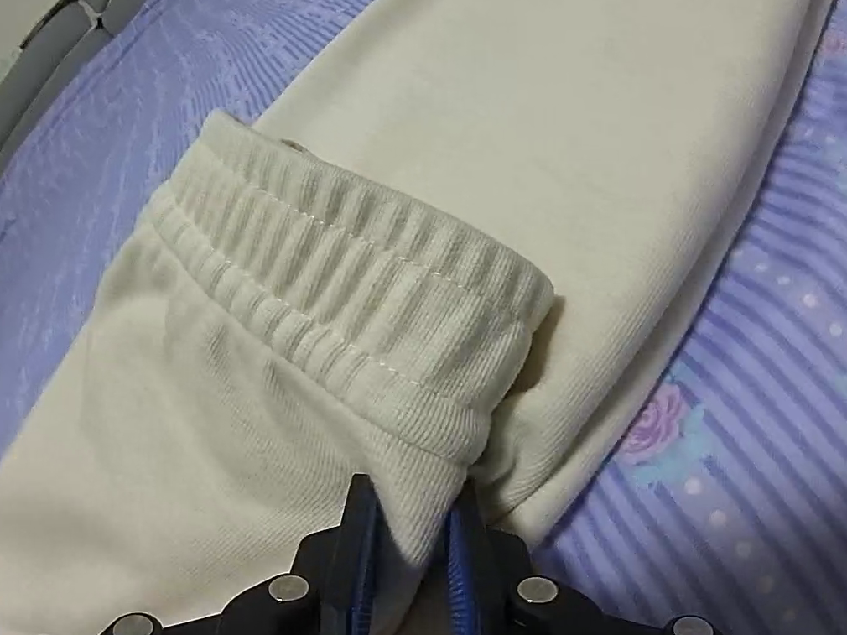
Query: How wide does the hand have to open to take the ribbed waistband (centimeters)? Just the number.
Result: 4.7
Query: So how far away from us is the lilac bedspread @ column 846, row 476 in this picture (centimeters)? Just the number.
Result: 8.6
